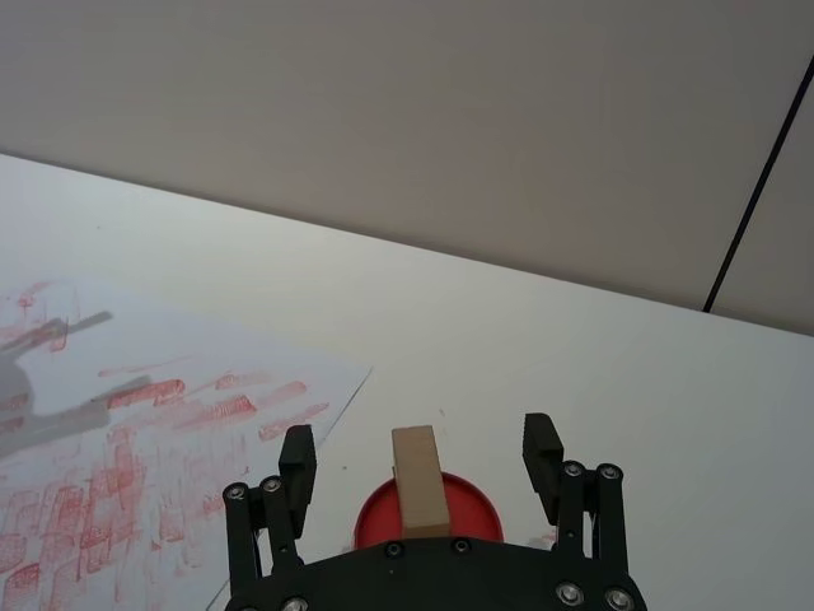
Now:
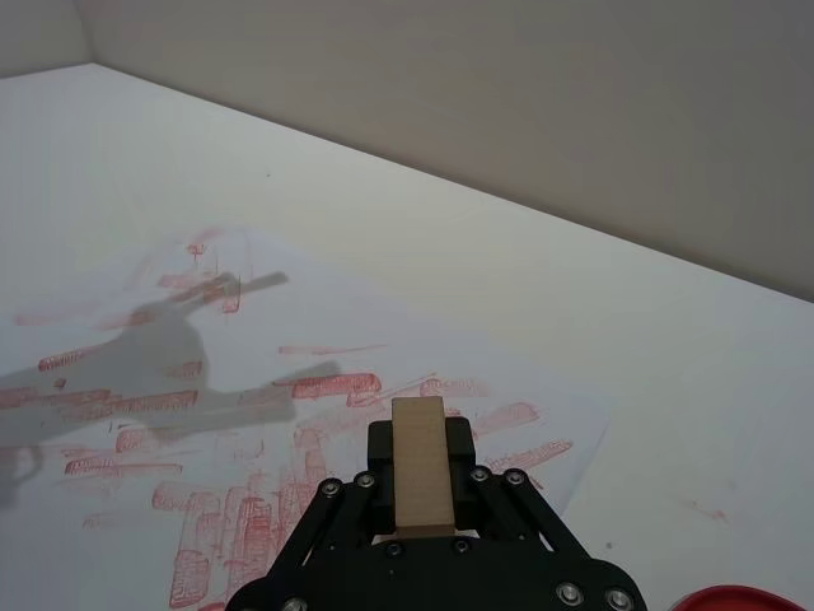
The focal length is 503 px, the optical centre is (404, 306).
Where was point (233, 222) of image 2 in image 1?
[63, 273]
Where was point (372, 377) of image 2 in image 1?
[177, 382]
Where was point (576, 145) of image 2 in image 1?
[350, 174]
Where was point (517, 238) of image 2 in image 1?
[314, 254]
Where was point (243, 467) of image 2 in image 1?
[61, 466]
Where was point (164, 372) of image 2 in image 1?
out of view
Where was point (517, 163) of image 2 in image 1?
[312, 192]
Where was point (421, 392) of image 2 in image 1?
[216, 387]
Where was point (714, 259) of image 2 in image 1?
[466, 250]
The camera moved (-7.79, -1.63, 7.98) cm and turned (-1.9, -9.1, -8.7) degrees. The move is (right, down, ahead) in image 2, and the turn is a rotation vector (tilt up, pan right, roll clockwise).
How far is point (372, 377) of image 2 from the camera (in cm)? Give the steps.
In image 1: (177, 382)
Lens distortion: small
Without the rotation = (177, 382) rotated by (1.9, 9.1, 8.7) degrees = (261, 334)
Shift in x = 261 − 372 = -111 px
Pixels from centre = 261 − 404 = -143 px
Depth = (focal length × move right − pixels from centre × move ahead) ÷ shift = (503 × (-7.79) − (-143) × 7.98) ÷ (-111) = (-3918.37 − (-1141.14)) ÷ (-111) = -2777.23 ÷ (-111) = 25.0 cm
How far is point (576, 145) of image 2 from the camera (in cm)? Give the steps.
In image 1: (350, 174)
Lens distortion: small
Without the rotation = (350, 174) rotated by (1.9, 9.1, 8.7) degrees = (452, 156)
Shift in x = 452 − 576 = -124 px
Pixels from centre = 452 − 404 = 48 px
Depth = (focal length × move right − pixels from centre × move ahead) ÷ shift = (503 × (-7.79) − 48 × 7.98) ÷ (-124) = (-3918.37 − 383.04) ÷ (-124) = -4301.41 ÷ (-124) = 34.7 cm
